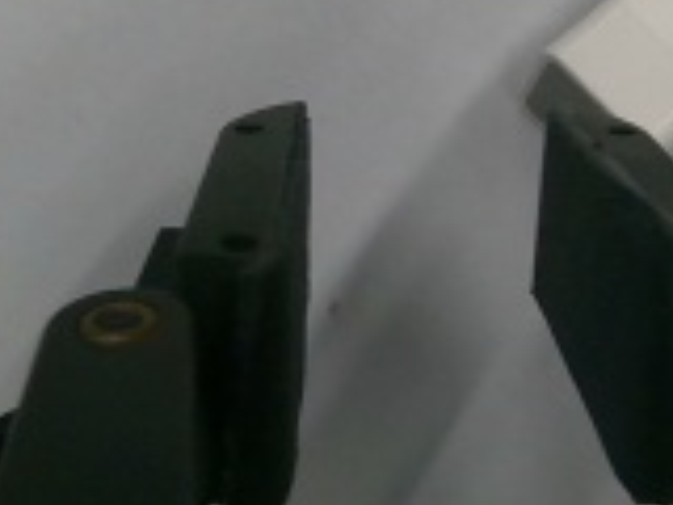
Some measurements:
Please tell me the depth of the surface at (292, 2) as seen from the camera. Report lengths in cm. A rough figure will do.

13

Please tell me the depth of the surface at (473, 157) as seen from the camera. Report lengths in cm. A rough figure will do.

13

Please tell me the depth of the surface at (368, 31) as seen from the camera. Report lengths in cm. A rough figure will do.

13

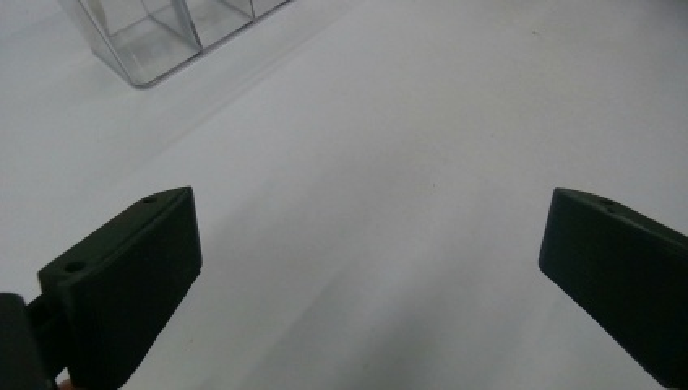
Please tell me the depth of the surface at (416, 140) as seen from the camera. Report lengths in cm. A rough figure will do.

18

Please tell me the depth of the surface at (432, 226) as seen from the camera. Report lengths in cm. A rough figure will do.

15

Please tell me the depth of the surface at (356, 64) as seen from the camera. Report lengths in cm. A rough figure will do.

21

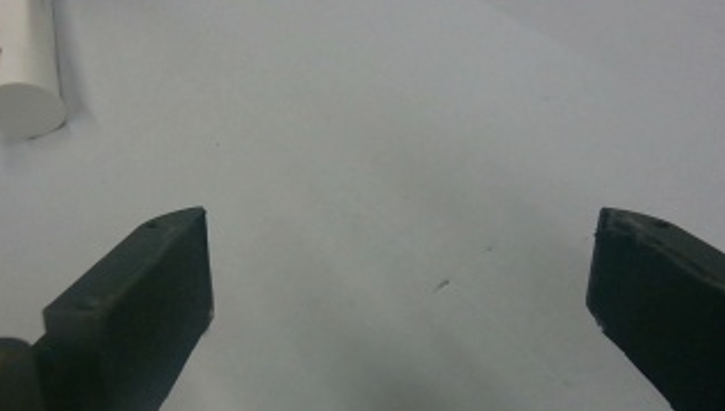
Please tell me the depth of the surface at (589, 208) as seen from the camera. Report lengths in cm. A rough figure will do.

16

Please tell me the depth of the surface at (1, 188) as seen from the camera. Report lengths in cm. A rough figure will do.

19

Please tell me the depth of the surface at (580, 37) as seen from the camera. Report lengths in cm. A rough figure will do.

19

